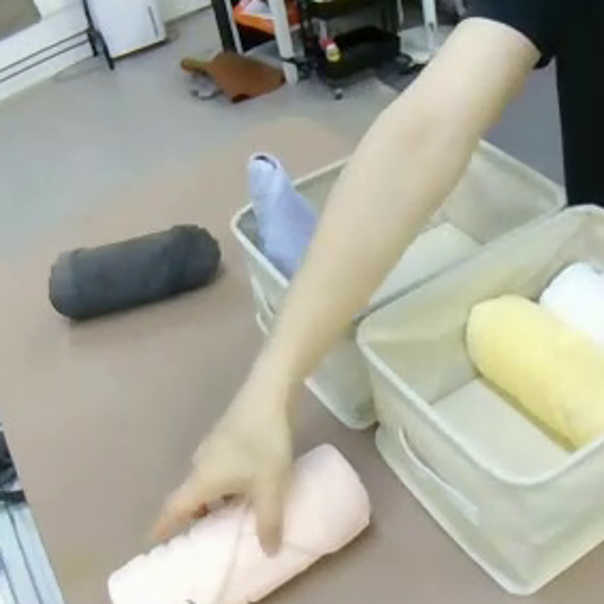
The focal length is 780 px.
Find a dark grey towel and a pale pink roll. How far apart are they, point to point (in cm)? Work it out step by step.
Dark grey towel: at (135, 272), depth ≈ 85.6 cm
Pale pink roll: at (216, 568), depth ≈ 57.8 cm
Difference in the image plane ≈ 33.1 cm
Depth difference = 85.6 - 57.8 = 27.8 cm
Total distance = √(difference in the image plane² + depth difference²) = √(33.1² + 27.8²) = 43.2 cm
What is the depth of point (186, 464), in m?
0.733
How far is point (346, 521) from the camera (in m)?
0.618
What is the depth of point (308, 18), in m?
2.839
